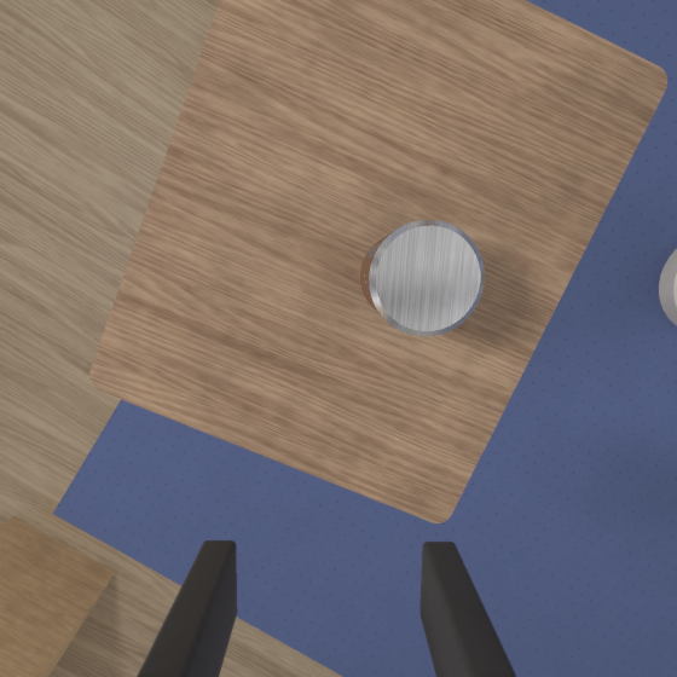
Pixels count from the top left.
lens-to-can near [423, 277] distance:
27.5 cm.
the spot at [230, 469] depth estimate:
41.1 cm.
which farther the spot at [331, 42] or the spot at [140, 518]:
The spot at [140, 518].
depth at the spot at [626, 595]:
43.5 cm.
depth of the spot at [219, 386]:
39.8 cm.
